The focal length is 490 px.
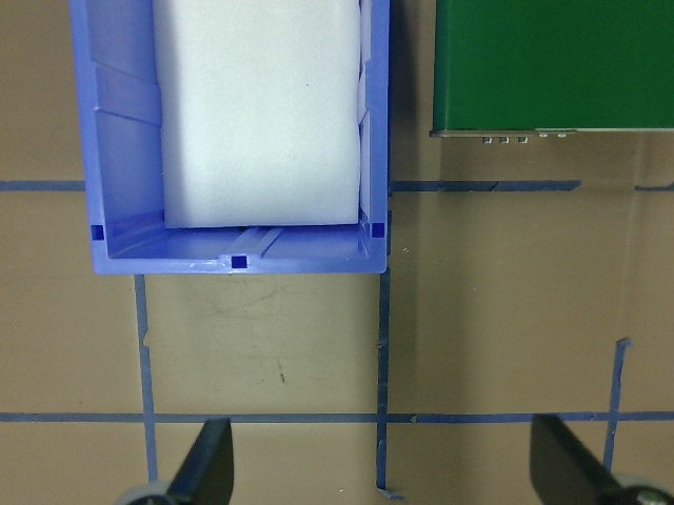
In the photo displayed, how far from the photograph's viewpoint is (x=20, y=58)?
0.438 meters

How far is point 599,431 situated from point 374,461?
0.233 metres

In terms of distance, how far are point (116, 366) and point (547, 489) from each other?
1.512 ft

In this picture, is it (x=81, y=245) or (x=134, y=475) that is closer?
(x=81, y=245)

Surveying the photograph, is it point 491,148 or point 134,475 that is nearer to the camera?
point 491,148

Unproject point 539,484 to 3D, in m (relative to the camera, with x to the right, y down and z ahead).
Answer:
(0.055, 0.064, 0.134)

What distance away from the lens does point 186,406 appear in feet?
1.634

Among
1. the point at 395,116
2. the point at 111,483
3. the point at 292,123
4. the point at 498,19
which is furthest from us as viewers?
the point at 111,483

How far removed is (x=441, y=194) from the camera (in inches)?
17.98

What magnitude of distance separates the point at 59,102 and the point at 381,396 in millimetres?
414

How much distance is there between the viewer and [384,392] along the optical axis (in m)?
0.493

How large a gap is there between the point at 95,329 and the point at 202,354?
10.9cm

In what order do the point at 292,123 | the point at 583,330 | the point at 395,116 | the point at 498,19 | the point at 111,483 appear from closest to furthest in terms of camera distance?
the point at 498,19 → the point at 292,123 → the point at 395,116 → the point at 583,330 → the point at 111,483

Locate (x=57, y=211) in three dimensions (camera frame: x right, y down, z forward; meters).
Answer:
(-0.270, -0.039, 0.463)

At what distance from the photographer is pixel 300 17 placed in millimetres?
399

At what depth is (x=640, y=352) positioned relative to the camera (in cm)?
48.4

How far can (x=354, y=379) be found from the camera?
49.1cm

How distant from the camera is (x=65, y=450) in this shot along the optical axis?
1.668 ft

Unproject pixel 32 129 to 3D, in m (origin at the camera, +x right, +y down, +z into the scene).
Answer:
(-0.286, -0.114, 0.449)

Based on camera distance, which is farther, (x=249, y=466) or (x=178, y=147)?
(x=249, y=466)

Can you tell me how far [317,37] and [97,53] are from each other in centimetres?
17.0

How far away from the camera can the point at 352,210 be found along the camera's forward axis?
1.403 ft

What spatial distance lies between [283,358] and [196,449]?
0.371 meters
